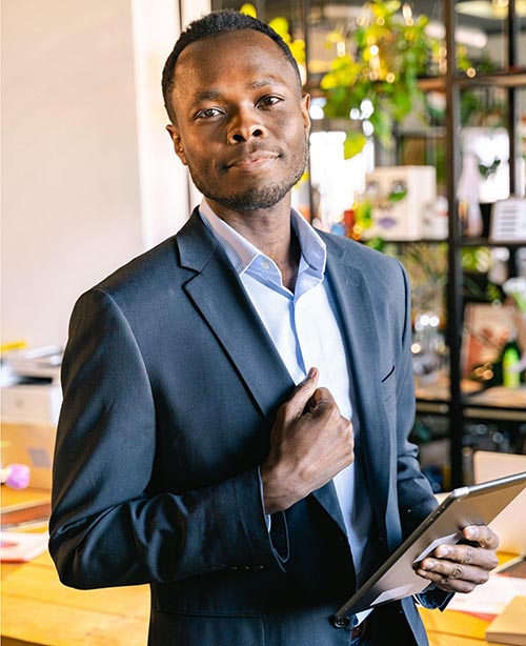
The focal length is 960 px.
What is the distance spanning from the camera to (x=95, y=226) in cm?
385

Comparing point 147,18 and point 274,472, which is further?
point 147,18

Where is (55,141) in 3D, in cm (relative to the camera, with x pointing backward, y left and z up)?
(-386, 83, 73)

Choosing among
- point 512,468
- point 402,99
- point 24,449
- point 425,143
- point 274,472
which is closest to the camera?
point 274,472

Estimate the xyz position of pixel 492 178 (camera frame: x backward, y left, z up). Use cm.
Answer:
(-484, -115, 73)

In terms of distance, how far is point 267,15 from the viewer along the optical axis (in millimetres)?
8516

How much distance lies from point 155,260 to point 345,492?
0.45m

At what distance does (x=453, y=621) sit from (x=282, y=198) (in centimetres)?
101

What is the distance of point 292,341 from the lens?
1.45 m

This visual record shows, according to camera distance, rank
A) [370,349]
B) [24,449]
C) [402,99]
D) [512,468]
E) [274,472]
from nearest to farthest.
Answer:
[274,472]
[370,349]
[512,468]
[24,449]
[402,99]

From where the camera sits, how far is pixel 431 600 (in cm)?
155

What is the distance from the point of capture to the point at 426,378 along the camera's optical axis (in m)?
4.28

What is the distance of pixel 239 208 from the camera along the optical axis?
143cm

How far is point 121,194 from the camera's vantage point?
378 centimetres

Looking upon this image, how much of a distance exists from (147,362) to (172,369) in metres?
0.04

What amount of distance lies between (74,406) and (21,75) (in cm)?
285

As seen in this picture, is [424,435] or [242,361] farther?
[424,435]

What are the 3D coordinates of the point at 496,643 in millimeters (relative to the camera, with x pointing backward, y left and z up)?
(-1843, -445, -612)

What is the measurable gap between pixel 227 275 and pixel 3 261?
9.29 feet

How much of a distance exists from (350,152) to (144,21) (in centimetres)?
117

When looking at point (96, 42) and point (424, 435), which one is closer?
point (96, 42)

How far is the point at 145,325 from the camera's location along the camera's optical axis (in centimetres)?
133

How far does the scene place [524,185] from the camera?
15.4 ft
